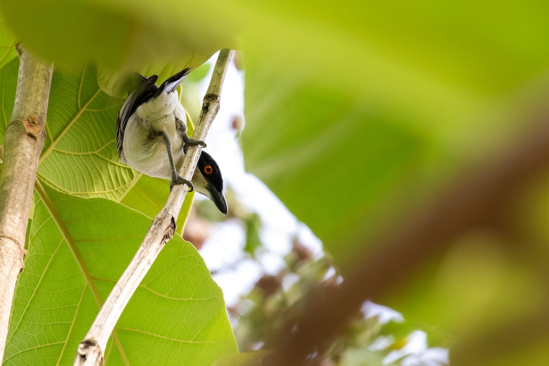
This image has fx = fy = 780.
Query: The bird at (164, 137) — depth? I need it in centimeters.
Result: 64.4
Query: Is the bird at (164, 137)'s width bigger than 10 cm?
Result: No
